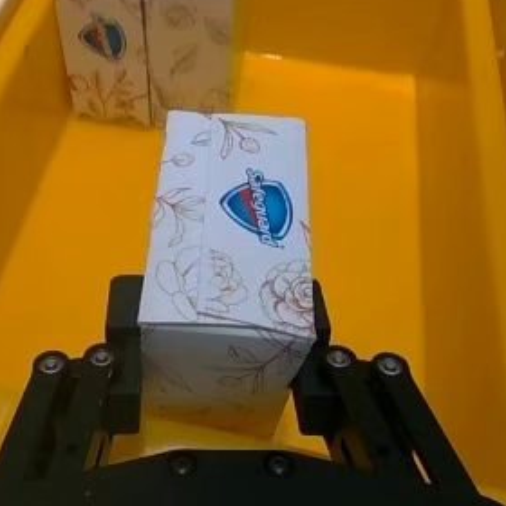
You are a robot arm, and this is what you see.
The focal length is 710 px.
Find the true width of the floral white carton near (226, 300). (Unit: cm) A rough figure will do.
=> 3 cm
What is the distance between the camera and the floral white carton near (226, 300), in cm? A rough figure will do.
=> 15 cm
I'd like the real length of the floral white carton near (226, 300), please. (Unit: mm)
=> 75 mm
